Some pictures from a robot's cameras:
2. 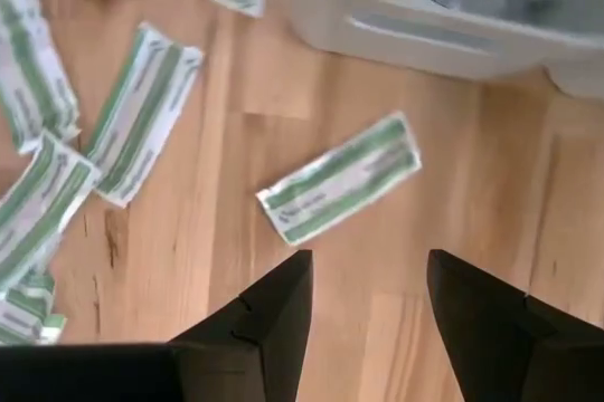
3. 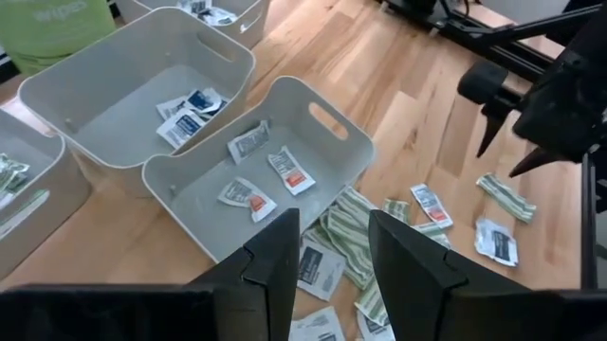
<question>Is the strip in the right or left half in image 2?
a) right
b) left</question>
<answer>b) left</answer>
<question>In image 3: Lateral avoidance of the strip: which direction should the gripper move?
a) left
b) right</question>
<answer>a) left</answer>
